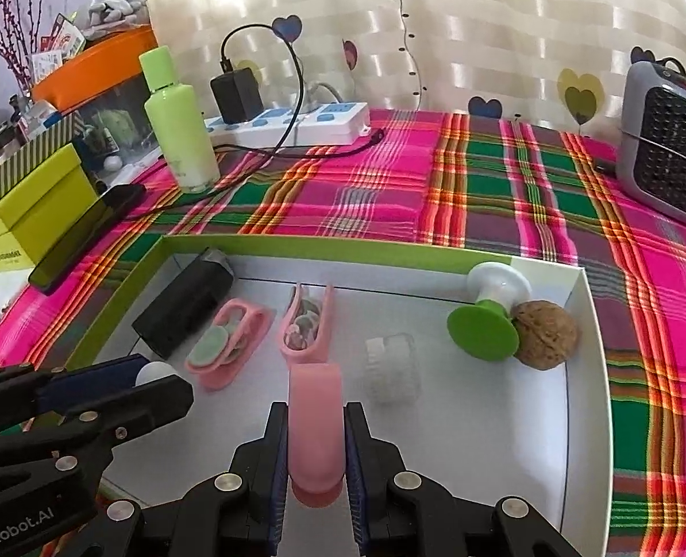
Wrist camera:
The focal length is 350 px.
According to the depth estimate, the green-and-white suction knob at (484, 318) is one hundred thirty-three millimetres from the camera.
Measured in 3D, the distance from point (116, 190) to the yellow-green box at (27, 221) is one hundred twenty-three millimetres.
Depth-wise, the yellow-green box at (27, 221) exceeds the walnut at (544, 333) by one hundred sixty-three millimetres.
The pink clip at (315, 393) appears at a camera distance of one hundred nine millimetres.
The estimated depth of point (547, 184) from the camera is two hundred fifty-nine millimetres.
